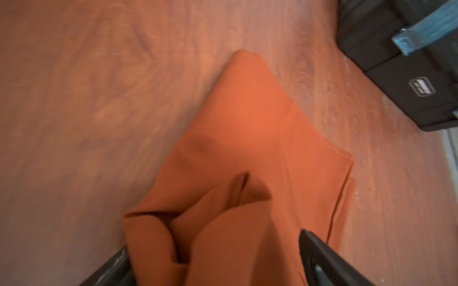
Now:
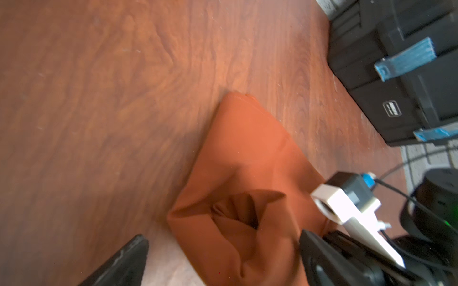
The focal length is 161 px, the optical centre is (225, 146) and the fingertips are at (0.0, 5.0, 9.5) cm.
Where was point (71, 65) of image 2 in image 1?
[47, 73]
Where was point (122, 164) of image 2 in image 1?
[98, 165]
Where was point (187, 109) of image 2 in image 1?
[168, 106]
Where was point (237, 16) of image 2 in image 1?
[223, 6]
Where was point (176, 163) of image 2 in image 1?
[157, 161]
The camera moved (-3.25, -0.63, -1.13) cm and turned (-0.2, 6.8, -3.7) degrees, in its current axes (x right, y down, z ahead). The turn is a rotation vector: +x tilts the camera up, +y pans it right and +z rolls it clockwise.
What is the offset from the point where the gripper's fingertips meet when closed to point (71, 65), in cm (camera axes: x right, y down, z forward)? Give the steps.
Match in image 1: (47, 73)
Lens distortion: small
Without the rotation = (47, 73) rotated by (0.2, -6.8, 3.7) degrees = (4, 47)
Disparity in x = 4 − 71 = -67 px
Pixels from centre = 4 − 225 = -221 px
Depth = (focal length × move right − pixels from centre × move ahead) / disparity = (161 × (-3.25) − (-221) × (-1.13)) / (-67) = (-523.25 − 249.73) / (-67) = -772.98 / (-67) = 11.5 cm
Right of the camera ≈ -11.0 cm
Down from the camera ≈ -5.5 cm
From the fingertips = (right, down, depth) − fingertips = (-11.0, -5.5, 11.5) − (0.0, 5.0, 9.5) = (-11.0, -10.5, 2.0) cm
Would closing now pinch that exact spot? no
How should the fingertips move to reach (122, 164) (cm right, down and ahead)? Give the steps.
Match in image 1: (98, 165)
Lens distortion: small
Without the rotation = (98, 165) rotated by (0.2, -6.8, 3.7) degrees = (63, 157)
Disparity in x = 63 − 122 = -59 px
Pixels from centre = 63 − 225 = -162 px
Depth = (focal length × move right − pixels from centre × move ahead) / disparity = (161 × (-3.25) − (-162) × (-1.13)) / (-59) = (-523.25 − 183.06) / (-59) = -706.31 / (-59) = 12.0 cm
Right of the camera = (x − centre x) × depth / focal length = (122 − 225) × 12.0 / 161 = -7.7 cm
Down from the camera = (y − centre y) × depth / focal length = (164 − 146) × 12.0 / 161 = 1.3 cm
From the fingertips = (right, down, depth) − fingertips = (-7.7, 1.3, 12.0) − (0.0, 5.0, 9.5) = (-7.7, -3.7, 2.5) cm
Would closing now pinch that exact spot? no
